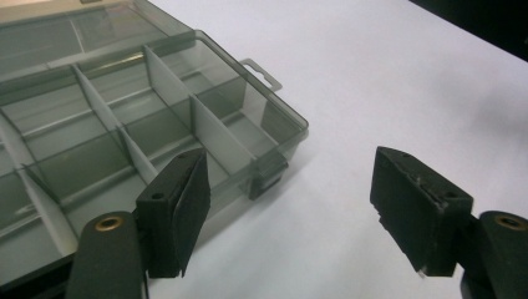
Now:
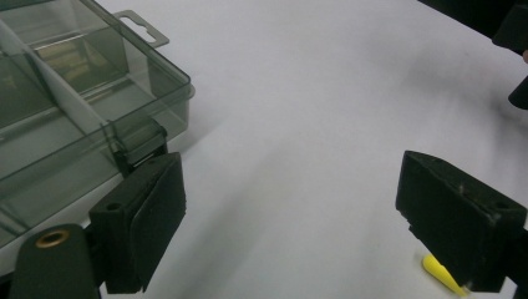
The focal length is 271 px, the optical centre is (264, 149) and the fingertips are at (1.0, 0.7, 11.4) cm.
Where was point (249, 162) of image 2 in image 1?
[341, 192]
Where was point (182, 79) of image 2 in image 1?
[300, 123]
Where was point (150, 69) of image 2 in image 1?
[266, 109]
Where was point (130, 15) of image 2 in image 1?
[250, 63]
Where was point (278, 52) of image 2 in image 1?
[358, 92]
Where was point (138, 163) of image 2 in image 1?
[266, 188]
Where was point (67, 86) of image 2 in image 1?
[223, 126]
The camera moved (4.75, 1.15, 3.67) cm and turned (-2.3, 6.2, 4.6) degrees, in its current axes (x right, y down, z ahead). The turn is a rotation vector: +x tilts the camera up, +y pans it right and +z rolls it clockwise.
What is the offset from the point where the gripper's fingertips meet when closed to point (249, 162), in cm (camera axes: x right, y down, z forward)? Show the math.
Same point in image 1: (341, 192)
Lens distortion: small
Corrected for the turn = (341, 192) rotated by (2.3, -6.2, -4.6) degrees = (313, 175)
Parallax in x = 313 − 249 = 64 px
Pixels from centre = 313 − 264 = 49 px
Depth = (focal length × move right − pixels from centre × move ahead) ÷ parallax = (271 × 4.75 − 49 × 3.67) ÷ 64 = (1287.25 − 179.83) ÷ 64 = 1107.42 ÷ 64 = 17.3 cm
Right of the camera = (x − centre x) × depth ÷ focal length = (249 − 264) × 17.3 ÷ 271 = -1.0 cm
Down from the camera = (y − centre y) × depth ÷ focal length = (162 − 149) × 17.3 ÷ 271 = 0.8 cm
Offset = (right, down, depth) − fingertips = (-1.0, 0.8, 17.3) − (1.0, 0.7, 11.4) = (-2.0, 0.1, 5.9) cm
Between the fingers? no
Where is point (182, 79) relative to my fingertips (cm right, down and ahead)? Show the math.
Same point in image 1: (300, 123)
Lens distortion: small
Corrected for the turn = (300, 123) rotated by (2.3, -6.2, -4.6) degrees = (268, 111)
Parallax in x = 268 − 182 = 86 px
Pixels from centre = 268 − 264 = 4 px
Depth = (focal length × move right − pixels from centre × move ahead) ÷ parallax = (271 × 4.75 − 4 × 3.67) ÷ 86 = (1287.25 − 14.68) ÷ 86 = 1272.57 ÷ 86 = 14.8 cm
Right of the camera = (x − centre x) × depth ÷ focal length = (182 − 264) × 14.8 ÷ 271 = -4.5 cm
Down from the camera = (y − centre y) × depth ÷ focal length = (79 − 149) × 14.8 ÷ 271 = -3.8 cm
Offset = (right, down, depth) − fingertips = (-4.5, -3.8, 14.8) − (1.0, 0.7, 11.4) = (-5.5, -4.5, 3.4) cm
Between the fingers? no
